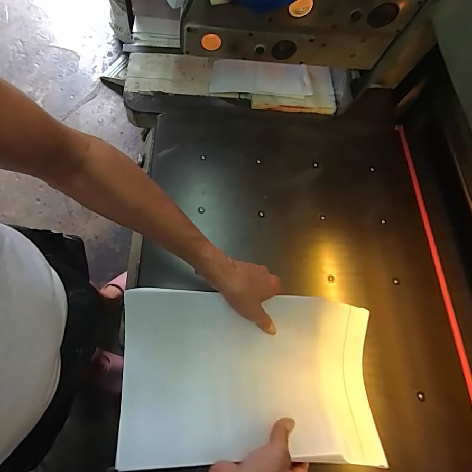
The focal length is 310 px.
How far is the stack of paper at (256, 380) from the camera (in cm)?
43.0
